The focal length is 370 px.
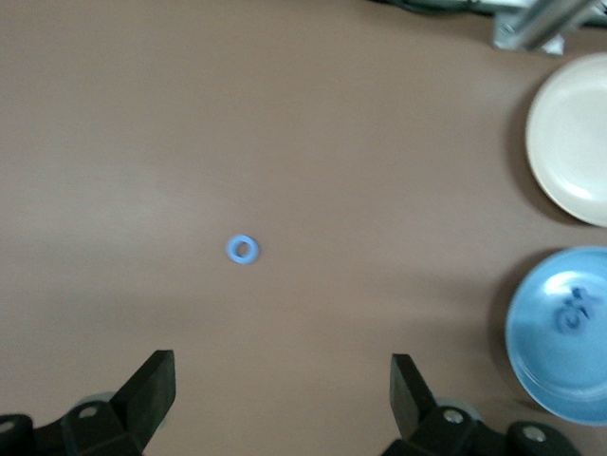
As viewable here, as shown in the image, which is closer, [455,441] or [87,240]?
[455,441]

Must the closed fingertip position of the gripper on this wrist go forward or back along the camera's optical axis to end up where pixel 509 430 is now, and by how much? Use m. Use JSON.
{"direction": "back", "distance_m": 0.065}

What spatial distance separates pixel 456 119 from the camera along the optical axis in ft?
1.426

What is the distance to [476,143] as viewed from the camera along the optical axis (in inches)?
17.10

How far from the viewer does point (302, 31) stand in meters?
0.432

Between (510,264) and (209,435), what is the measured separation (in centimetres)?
40.2

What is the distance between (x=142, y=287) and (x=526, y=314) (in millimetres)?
444

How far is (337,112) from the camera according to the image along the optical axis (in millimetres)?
431

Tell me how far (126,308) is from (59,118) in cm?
23.3

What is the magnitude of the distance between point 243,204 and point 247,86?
0.453ft

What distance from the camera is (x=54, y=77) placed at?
422 mm

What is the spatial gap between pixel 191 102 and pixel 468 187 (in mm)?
340

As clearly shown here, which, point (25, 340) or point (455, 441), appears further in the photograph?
point (25, 340)

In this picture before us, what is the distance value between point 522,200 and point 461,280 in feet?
0.395

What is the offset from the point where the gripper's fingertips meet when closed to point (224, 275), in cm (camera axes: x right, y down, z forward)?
(-8.4, -1.3, 25.7)

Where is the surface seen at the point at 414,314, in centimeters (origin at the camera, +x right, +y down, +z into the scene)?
(12.6, 9.6, 42.6)

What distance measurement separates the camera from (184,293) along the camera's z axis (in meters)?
0.420

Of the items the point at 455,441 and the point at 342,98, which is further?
the point at 342,98

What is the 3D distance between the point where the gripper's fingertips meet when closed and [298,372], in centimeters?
27.5

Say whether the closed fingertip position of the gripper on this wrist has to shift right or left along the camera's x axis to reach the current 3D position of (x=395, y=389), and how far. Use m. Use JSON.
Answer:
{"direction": "right", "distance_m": 0.045}

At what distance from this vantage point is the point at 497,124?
0.436 m

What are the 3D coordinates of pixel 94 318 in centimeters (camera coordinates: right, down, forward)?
(-24.2, 9.9, 41.6)

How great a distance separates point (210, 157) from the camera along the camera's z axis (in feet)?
1.394

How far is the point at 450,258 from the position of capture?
1.409ft

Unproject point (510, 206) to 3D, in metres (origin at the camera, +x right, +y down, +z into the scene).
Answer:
(0.242, -0.030, 0.433)
